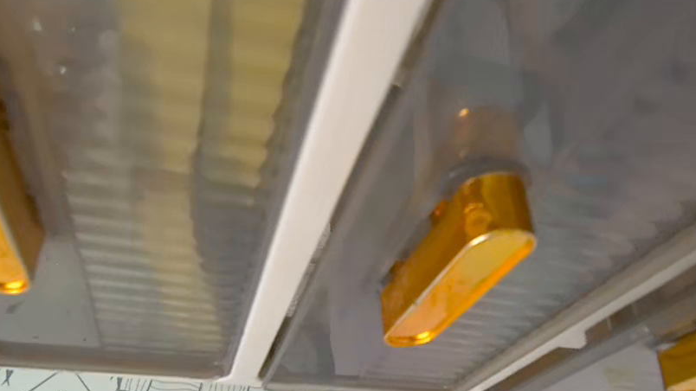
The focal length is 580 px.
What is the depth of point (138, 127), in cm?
8.9
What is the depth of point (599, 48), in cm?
7.8
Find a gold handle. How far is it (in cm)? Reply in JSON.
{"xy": [479, 240], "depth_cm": 10.0}
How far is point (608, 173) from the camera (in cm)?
10.1
